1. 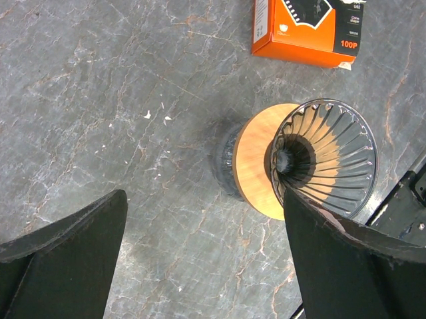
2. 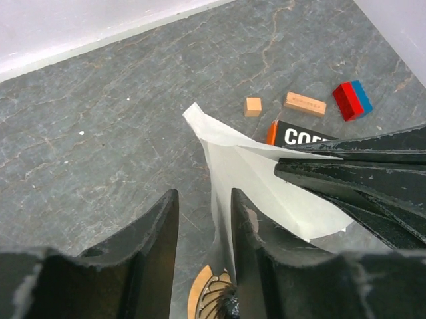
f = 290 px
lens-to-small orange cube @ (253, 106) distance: 19.6 inches.
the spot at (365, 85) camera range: 22.5 inches.
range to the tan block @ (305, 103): 20.6 inches.
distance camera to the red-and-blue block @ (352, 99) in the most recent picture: 20.4 inches.
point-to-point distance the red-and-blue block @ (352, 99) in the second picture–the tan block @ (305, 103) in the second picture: 3.2 inches.
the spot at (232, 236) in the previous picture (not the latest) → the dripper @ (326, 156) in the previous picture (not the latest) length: 6.8 inches.
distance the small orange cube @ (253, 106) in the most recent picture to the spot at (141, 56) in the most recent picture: 9.0 inches.
